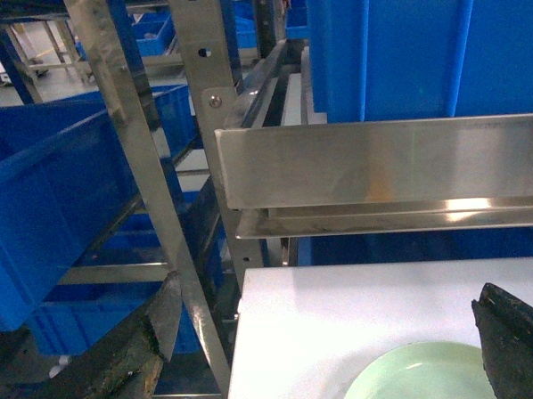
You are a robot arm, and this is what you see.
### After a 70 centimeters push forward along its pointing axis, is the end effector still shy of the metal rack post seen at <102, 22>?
no

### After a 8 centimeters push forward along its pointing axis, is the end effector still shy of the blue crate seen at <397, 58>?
yes

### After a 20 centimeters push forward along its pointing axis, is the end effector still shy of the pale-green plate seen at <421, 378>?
no

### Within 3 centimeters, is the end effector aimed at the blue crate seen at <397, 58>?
no

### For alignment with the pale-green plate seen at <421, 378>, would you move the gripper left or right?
right

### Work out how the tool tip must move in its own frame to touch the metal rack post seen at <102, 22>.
17.6 centimeters left, 6.1 centimeters up, 28.7 centimeters forward

